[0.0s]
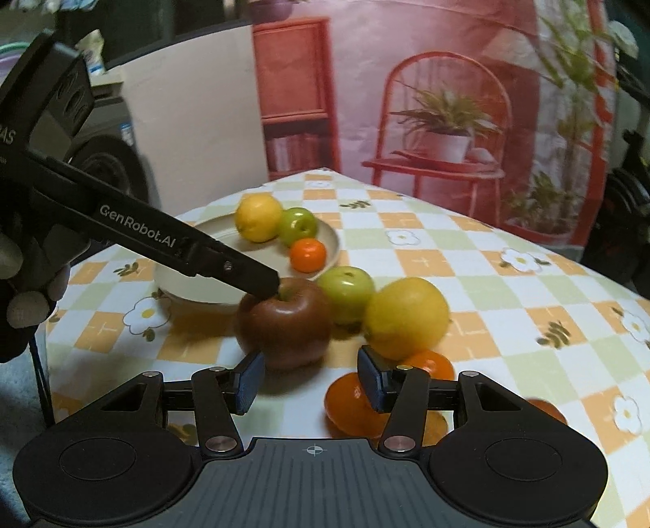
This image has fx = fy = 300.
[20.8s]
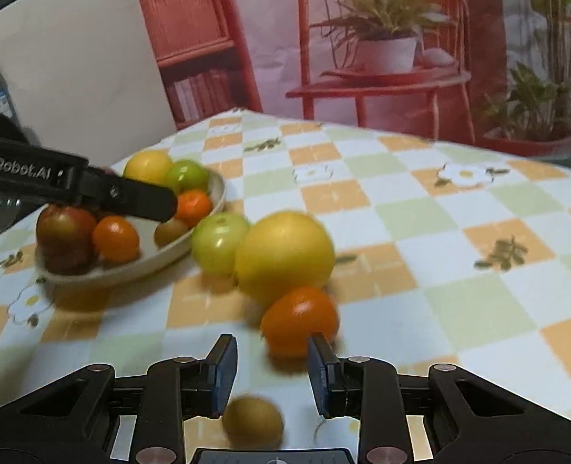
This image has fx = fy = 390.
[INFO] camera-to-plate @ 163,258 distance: 28 centimetres
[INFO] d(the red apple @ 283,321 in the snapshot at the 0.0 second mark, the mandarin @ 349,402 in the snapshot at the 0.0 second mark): 6 centimetres
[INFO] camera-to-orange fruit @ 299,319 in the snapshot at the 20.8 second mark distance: 19 centimetres
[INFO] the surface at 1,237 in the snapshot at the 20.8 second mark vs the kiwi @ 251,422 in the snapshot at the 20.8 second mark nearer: the kiwi @ 251,422 in the snapshot at the 20.8 second mark
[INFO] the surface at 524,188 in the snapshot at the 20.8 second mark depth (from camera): 31 centimetres
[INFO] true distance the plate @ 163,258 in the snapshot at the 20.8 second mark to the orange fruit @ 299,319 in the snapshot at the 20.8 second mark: 13 centimetres
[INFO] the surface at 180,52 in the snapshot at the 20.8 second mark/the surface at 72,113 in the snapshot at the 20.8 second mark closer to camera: the surface at 180,52 in the snapshot at the 20.8 second mark
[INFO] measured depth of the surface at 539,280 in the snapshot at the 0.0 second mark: 27 centimetres
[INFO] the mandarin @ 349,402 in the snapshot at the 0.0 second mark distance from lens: 16 centimetres
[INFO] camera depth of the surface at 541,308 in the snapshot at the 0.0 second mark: 24 centimetres
